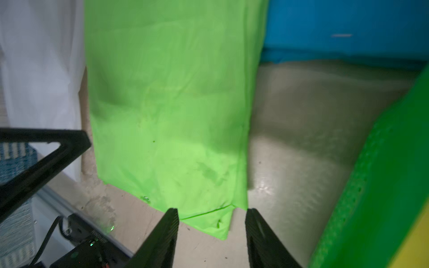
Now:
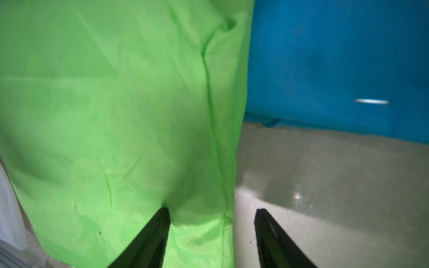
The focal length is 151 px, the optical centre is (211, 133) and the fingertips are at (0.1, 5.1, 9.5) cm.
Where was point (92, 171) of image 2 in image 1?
[159, 90]
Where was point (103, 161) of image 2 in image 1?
[168, 81]
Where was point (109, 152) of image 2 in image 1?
[174, 74]
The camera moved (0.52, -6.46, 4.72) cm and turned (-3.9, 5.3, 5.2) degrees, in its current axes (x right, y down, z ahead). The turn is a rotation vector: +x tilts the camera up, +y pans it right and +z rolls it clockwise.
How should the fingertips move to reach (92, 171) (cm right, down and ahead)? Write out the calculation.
Same point in image 1: (159, 90)
Lens distortion: small, but non-square pixels can throw off triangulation
Depth by eye ~ 10.2 cm
Right of the camera ~ -8.1 cm
Down from the camera ~ 2.4 cm
Offset = (right, down, depth) - fingertips = (-8.1, 2.4, 10.2) - (0.1, 5.1, 9.5) = (-8.2, -2.7, 0.7) cm
Is that point where the fingertips would close? no
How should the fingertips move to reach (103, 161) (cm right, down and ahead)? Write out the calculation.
Same point in image 1: (168, 81)
Lens distortion: small, but non-square pixels can throw off triangulation
Depth by eye ~ 9.7 cm
Right of the camera = (x - centre x) * depth / focal length = (103 - 211) * 9.7 / 151 = -6.9 cm
Down from the camera = (y - centre y) * depth / focal length = (161 - 133) * 9.7 / 151 = 1.8 cm
Offset = (right, down, depth) - fingertips = (-6.9, 1.8, 9.7) - (0.1, 5.1, 9.5) = (-7.0, -3.3, 0.2) cm
Is that point where the fingertips would close? no
